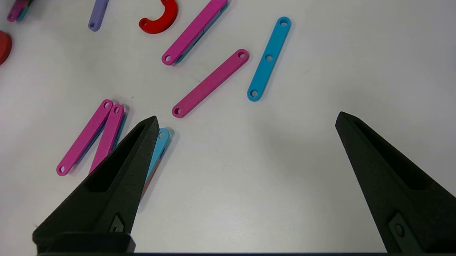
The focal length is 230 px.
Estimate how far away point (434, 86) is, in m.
0.25
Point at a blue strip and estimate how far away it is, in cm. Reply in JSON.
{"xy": [255, 91], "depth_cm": 29.2}
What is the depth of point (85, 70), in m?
0.37
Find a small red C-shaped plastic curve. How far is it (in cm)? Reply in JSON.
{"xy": [152, 27], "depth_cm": 34.4}
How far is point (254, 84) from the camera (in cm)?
28.9
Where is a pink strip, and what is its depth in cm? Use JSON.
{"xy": [233, 63], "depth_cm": 30.2}
